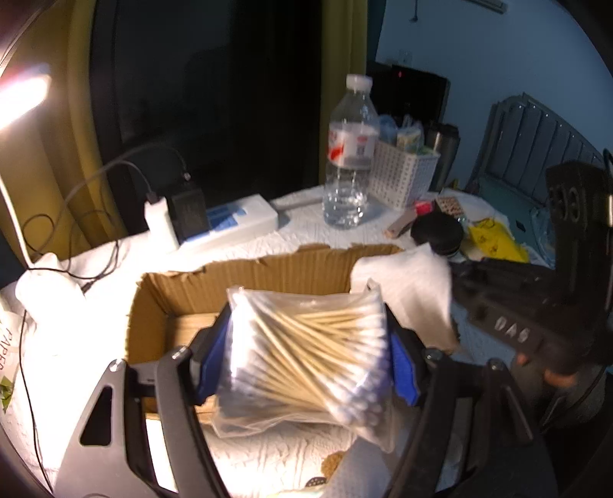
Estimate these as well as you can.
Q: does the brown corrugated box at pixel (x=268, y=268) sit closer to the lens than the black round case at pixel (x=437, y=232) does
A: Yes.
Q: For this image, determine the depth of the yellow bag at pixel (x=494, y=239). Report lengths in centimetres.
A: The depth is 29.9 centimetres.
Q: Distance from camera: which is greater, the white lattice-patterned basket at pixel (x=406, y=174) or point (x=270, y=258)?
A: The white lattice-patterned basket at pixel (x=406, y=174) is farther.
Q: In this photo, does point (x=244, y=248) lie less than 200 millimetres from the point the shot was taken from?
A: No.
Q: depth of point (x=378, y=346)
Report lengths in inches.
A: Roughly 3.6 inches from the viewpoint.
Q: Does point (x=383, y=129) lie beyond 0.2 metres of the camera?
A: Yes.
